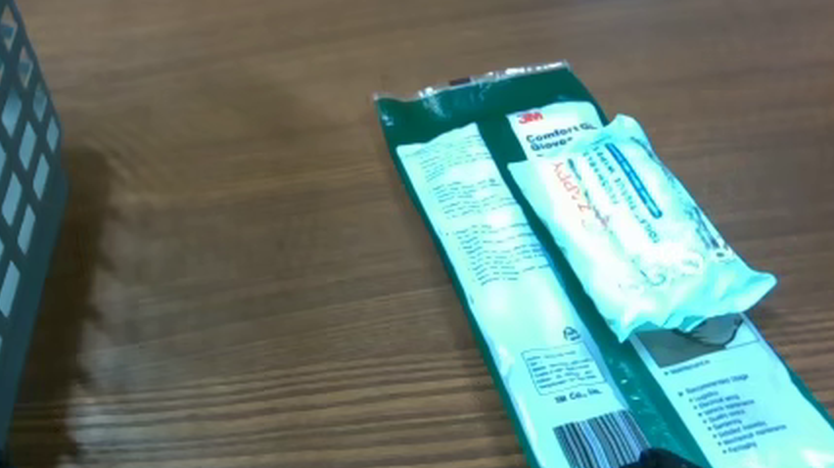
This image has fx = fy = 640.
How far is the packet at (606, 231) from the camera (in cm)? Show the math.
Physical span ≈ 6.7 cm
Endpoints: (570, 264), (671, 174)
Apparent span = √((671 − 570)² + (264 − 174)²) = 135 px
Distance = focal length × physical span / apparent span = 640 × 6.7 / 135 = 31.8 cm
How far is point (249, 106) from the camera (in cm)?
44.2
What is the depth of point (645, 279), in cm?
29.6
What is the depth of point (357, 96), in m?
0.440
